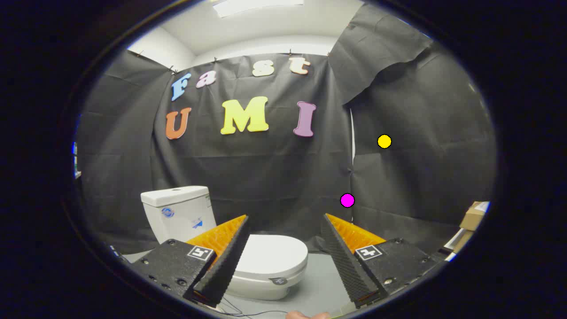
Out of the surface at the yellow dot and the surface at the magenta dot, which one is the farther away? surface at the magenta dot
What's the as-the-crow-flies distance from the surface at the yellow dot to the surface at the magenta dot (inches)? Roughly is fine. 24
